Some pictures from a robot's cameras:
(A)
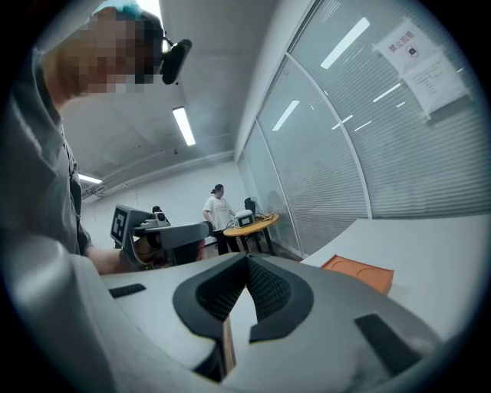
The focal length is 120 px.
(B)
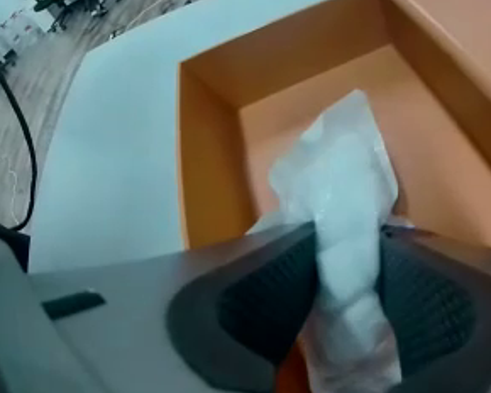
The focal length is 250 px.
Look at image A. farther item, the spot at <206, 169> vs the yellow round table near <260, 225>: spot at <206, 169>
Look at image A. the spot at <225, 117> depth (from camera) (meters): 2.95
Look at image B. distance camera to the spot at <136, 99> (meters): 0.24
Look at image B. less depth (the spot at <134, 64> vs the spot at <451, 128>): spot at <451, 128>
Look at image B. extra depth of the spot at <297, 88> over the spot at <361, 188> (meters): 0.06
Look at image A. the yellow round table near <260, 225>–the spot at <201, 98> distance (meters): 2.98
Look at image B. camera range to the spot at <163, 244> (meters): 0.18
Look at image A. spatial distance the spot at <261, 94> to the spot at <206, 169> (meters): 3.04
